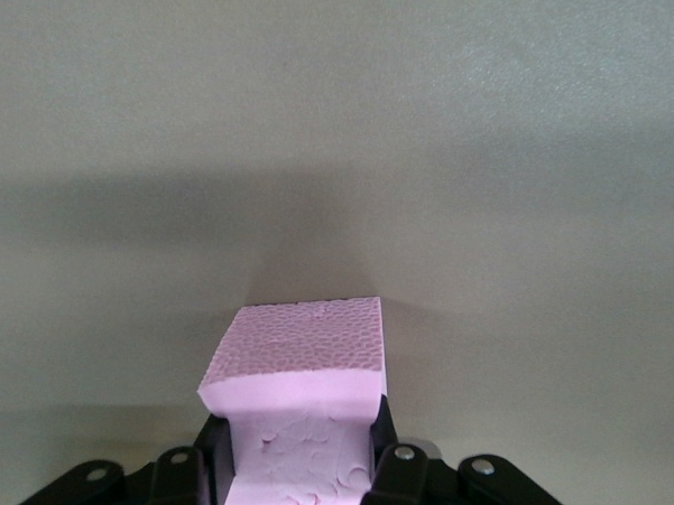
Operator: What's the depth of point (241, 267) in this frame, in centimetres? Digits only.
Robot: 18.4
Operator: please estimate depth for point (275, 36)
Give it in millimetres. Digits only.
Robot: 160
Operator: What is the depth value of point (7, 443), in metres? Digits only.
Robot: 0.216
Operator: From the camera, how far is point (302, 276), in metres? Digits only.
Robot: 0.184
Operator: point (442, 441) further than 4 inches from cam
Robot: Yep.
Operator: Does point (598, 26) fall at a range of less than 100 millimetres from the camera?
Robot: Nope.
